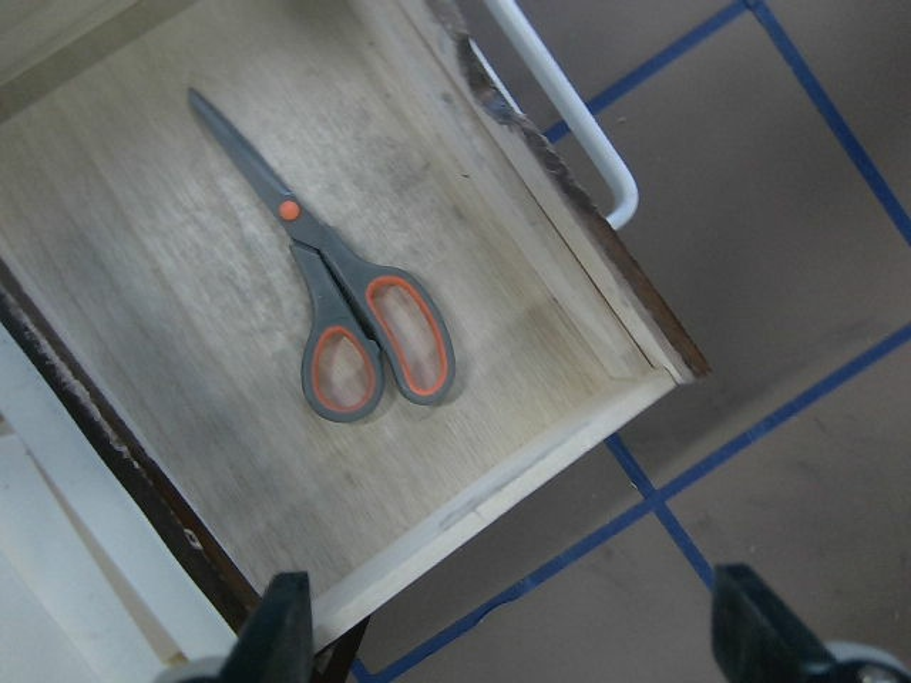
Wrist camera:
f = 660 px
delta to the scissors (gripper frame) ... Left: 2.5 inches; up: 2.6 inches; forward: 6.9 inches.
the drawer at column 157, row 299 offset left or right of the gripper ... Left: 6.4 inches.
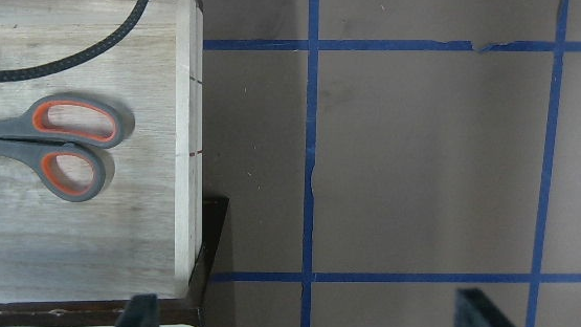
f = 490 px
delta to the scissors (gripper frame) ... Left: 7.6 inches; up: 1.0 inches; forward: 8.0 inches.
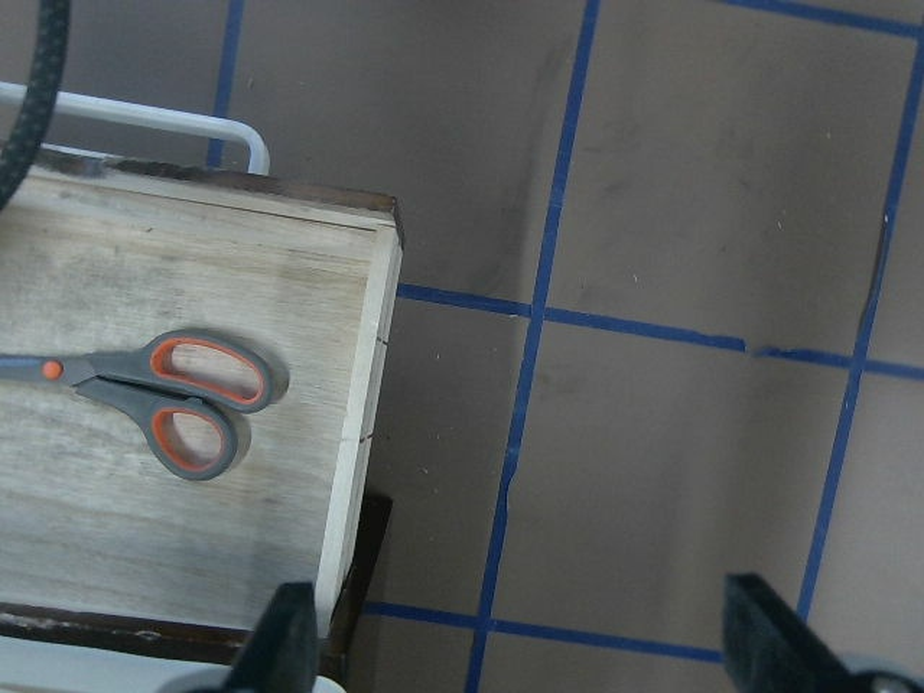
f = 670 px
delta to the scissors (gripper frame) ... Left: 7.3 inches; up: 0.7 inches; forward: 8.0 inches.
